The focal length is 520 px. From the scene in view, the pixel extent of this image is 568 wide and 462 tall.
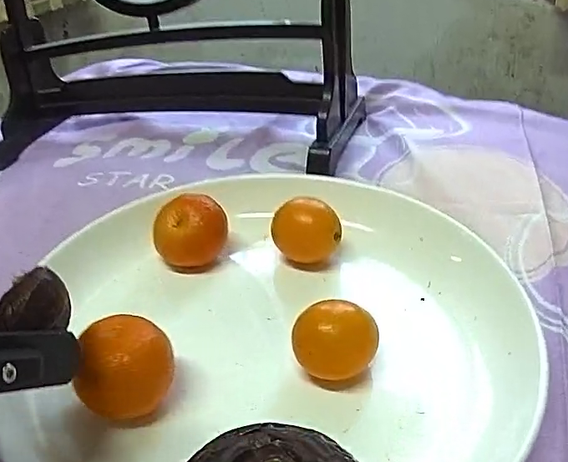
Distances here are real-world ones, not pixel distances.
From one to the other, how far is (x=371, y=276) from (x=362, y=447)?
0.111 metres

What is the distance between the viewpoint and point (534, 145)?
1.352 feet

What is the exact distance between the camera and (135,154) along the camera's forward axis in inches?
17.34

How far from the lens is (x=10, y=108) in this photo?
0.496 meters

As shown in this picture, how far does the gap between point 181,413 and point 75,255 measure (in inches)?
4.77

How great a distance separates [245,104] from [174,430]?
0.323 meters

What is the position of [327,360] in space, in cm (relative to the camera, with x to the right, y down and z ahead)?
(1.8, 5.3, 20.7)

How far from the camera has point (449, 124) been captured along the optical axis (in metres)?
0.460

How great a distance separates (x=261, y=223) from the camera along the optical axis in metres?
0.317

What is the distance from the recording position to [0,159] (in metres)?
0.490

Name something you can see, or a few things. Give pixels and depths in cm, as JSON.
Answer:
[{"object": "dark wooden screen stand", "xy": [173, 75], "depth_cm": 47.2}, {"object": "white plate", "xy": [457, 393], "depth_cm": 20.9}]

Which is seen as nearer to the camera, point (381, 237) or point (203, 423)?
point (203, 423)

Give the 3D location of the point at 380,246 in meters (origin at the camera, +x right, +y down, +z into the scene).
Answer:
(0.056, 0.008, 0.298)

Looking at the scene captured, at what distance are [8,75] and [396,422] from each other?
0.516 meters

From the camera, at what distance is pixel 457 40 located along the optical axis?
3.070 feet

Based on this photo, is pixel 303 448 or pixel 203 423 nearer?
pixel 303 448

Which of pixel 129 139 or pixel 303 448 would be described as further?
pixel 129 139

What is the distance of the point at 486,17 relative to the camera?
0.888 m
